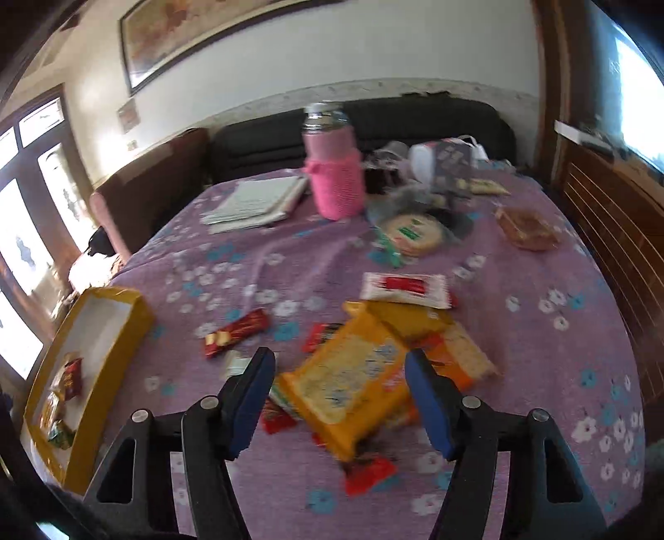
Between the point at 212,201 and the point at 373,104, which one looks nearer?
the point at 212,201

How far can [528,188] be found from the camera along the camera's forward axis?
0.397 m

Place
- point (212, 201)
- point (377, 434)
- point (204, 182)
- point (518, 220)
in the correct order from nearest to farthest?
point (377, 434) < point (518, 220) < point (212, 201) < point (204, 182)

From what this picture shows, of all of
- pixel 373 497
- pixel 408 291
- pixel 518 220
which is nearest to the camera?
pixel 373 497

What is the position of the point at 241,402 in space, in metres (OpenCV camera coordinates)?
(-0.033, 0.039, 0.075)

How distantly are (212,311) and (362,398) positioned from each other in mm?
228

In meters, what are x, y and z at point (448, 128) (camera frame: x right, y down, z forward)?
(0.609, -0.863, 1.124)

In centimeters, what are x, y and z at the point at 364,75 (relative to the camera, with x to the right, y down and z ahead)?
(16.4, -129.9, 118.6)

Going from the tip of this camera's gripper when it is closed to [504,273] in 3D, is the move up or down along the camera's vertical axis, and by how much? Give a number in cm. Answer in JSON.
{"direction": "up", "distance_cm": 5.1}

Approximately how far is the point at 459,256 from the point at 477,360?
160 mm

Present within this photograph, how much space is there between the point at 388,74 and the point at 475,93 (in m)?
0.565

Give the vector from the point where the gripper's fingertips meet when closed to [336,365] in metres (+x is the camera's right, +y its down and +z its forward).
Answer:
(-0.002, 0.021, 0.047)

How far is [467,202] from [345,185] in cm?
22.1

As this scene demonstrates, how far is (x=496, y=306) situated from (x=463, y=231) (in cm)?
14.7

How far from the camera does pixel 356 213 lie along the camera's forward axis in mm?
401

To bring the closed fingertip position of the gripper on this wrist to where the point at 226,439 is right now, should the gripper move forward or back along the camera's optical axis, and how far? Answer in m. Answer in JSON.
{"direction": "back", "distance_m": 0.069}

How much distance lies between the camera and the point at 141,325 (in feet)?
0.922

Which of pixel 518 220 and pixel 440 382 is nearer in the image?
pixel 440 382

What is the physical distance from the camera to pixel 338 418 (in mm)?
159

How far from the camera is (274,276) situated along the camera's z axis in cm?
32.4

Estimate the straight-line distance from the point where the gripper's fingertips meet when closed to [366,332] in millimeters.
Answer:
55

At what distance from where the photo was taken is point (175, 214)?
124.3 cm

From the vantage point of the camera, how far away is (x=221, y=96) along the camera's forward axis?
4.431ft

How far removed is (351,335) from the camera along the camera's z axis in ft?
0.599

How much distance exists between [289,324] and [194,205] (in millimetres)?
531

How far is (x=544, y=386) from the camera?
0.162 meters

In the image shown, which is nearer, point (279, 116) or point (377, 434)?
point (377, 434)
